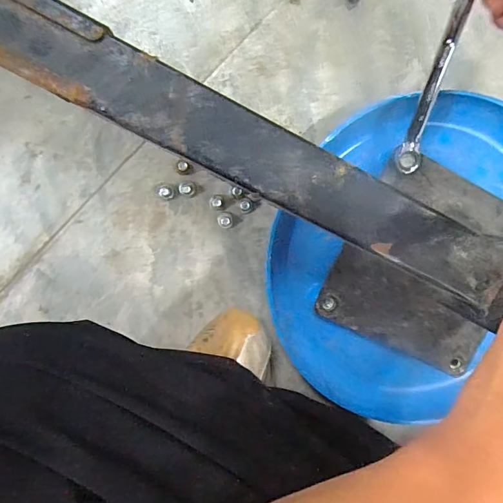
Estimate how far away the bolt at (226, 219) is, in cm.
35.2
